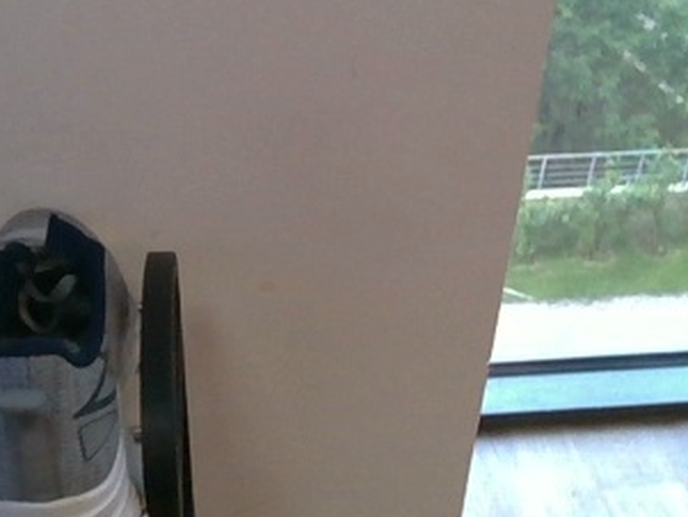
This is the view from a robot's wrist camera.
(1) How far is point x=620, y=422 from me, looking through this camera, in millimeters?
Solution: 1315 mm.
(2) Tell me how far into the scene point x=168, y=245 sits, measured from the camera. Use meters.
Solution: 0.658 m.
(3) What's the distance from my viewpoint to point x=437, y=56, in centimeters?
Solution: 62.9 cm.
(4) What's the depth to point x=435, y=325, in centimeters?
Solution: 73.9 cm.
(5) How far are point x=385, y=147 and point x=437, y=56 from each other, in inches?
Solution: 2.9 in.
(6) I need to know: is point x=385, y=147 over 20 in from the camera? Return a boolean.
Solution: True
